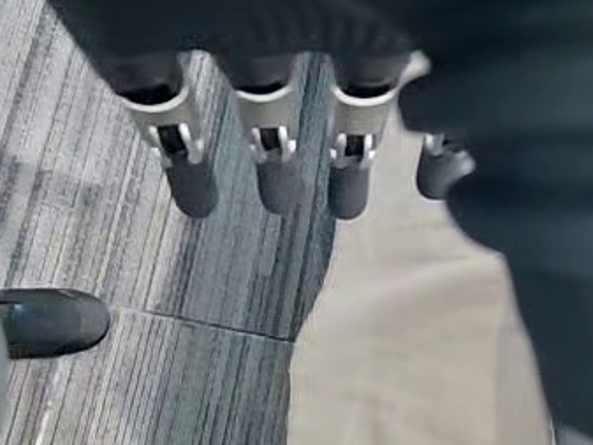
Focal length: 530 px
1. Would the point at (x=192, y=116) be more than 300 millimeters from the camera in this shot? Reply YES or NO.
NO
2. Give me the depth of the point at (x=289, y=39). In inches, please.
3.5
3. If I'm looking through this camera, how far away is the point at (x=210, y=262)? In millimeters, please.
599
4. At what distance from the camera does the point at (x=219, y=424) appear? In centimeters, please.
57.8
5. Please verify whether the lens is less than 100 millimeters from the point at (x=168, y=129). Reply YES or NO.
NO
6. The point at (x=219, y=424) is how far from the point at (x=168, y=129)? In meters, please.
0.501
